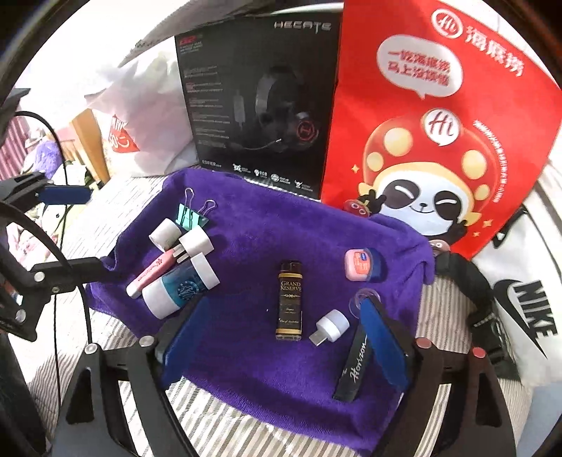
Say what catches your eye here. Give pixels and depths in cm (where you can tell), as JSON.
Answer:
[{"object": "clear cap", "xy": [354, 306]}, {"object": "pink tin", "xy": [358, 264], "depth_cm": 20.5}, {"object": "purple towel", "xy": [281, 239], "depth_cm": 24.4}, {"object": "white USB light", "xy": [330, 328], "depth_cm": 16.7}]

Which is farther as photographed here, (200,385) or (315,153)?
(315,153)

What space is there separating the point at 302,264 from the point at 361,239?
2.71 inches

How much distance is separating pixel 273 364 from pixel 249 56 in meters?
0.302

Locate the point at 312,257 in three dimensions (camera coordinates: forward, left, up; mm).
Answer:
(230, -29, -20)

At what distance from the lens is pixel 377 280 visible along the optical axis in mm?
207

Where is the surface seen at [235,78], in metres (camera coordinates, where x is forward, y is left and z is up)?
(0.191, 0.057, 0.182)

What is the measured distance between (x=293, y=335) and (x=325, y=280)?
68 millimetres

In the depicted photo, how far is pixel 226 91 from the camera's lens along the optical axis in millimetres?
208

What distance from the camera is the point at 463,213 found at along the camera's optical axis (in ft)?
0.567

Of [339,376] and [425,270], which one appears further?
[425,270]

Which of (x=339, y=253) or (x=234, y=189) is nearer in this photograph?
(x=339, y=253)

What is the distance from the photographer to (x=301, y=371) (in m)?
0.163

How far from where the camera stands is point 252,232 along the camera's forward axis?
250 mm

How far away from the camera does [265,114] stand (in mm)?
218

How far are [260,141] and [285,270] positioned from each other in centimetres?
16.3

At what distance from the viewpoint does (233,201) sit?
26.7 cm

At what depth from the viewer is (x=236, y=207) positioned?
0.267 metres
